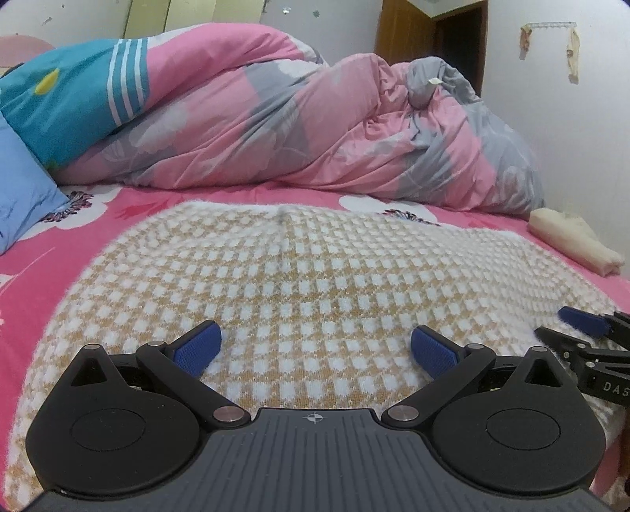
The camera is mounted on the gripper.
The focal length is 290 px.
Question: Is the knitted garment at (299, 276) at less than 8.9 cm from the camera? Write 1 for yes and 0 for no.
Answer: 0

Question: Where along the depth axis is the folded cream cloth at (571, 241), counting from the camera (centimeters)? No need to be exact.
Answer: Roughly 48 cm.

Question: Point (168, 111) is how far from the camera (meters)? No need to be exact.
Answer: Roughly 0.43 m.

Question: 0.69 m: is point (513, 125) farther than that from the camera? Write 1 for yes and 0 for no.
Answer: 1

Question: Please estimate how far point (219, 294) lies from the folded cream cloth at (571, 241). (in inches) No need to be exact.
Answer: Roughly 28 in.

